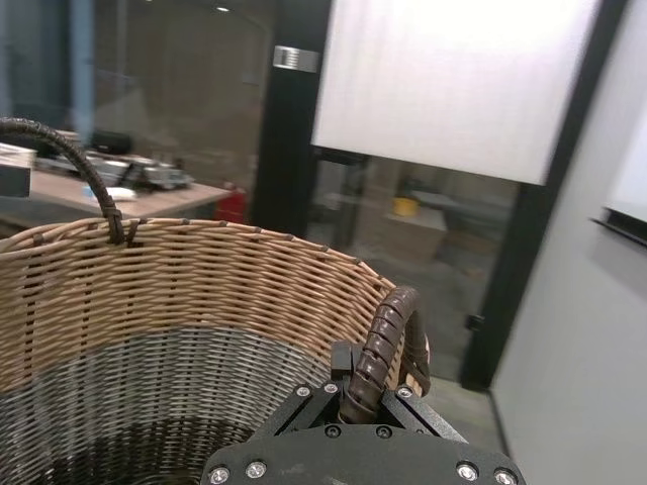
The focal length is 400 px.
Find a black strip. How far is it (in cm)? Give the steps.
Pixel: (536, 199)
Edges: (522, 185), (556, 197)
Size in pixels = √((556 − 522)² + (197 − 185)²) = 36 px
True size ≈ 13.6 cm
Distance = focal length × true size / size in pixels = 400 × 13.6 / 36 = 151.1 cm
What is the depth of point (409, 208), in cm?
181.5
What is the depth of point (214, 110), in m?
2.043
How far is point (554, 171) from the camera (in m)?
1.548
